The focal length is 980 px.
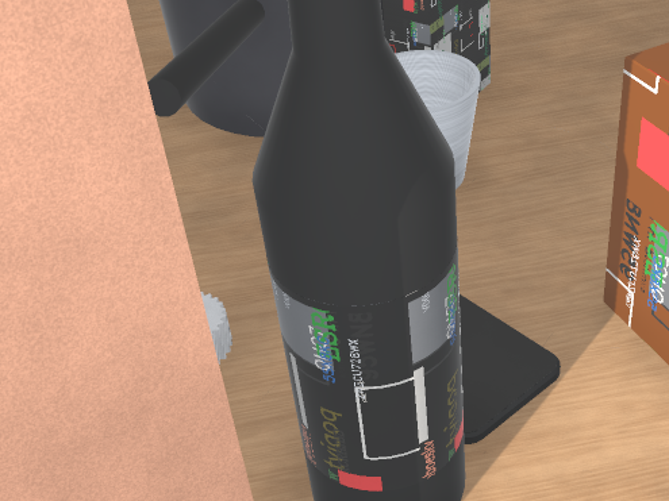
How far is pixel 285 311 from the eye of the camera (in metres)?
0.386

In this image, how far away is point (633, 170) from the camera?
492 mm

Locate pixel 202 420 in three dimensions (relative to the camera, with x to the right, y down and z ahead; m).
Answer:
(-0.040, 0.051, 0.295)

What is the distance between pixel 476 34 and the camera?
2.374 ft

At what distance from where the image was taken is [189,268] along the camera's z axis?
10.40 inches

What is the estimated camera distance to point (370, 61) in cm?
32.7

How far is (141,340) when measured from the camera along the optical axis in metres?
0.266

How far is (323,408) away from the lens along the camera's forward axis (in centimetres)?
40.7

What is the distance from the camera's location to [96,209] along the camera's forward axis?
0.238 metres

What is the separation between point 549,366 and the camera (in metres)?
0.520
